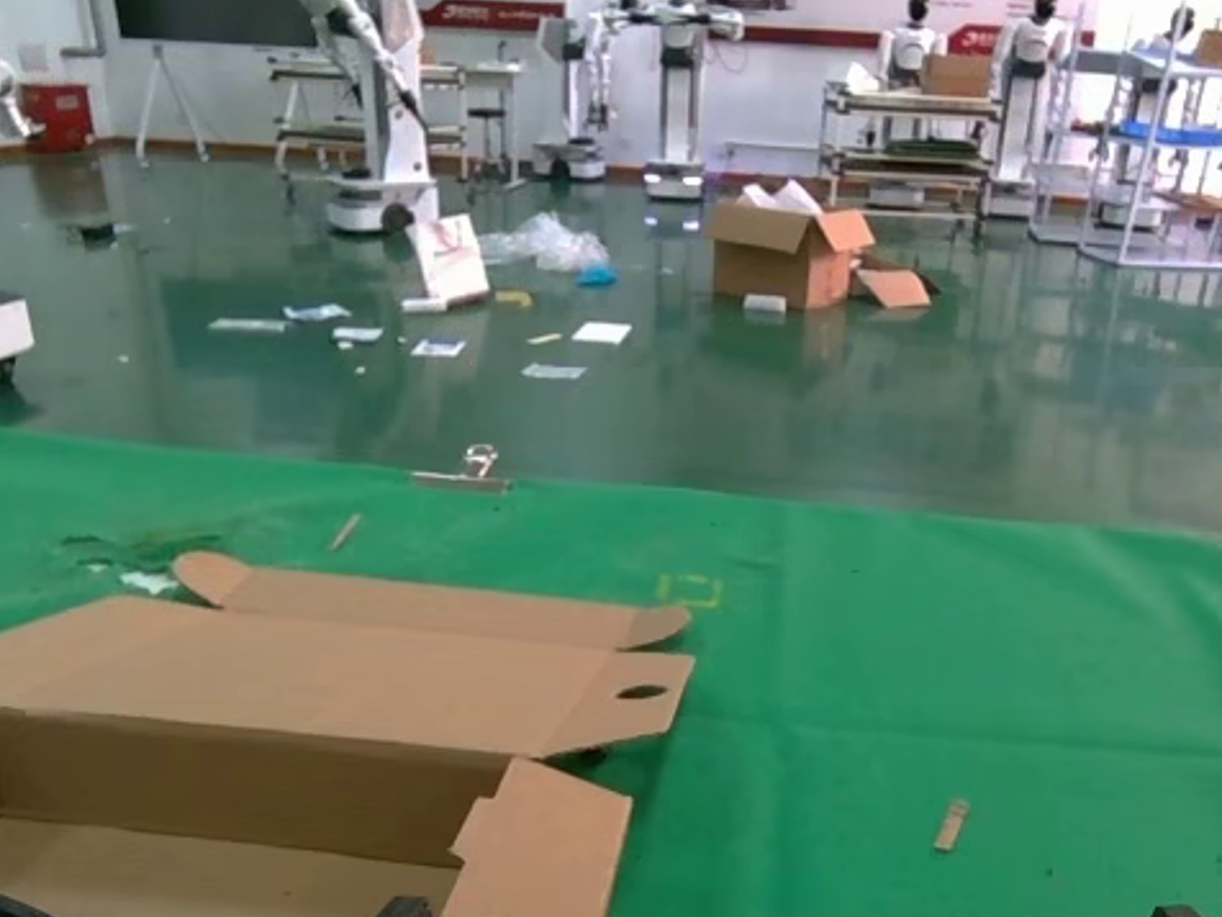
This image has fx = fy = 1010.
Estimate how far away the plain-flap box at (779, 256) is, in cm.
412.9
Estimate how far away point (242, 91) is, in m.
5.710
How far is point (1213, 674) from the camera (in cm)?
56.5
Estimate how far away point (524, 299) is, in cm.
395.9
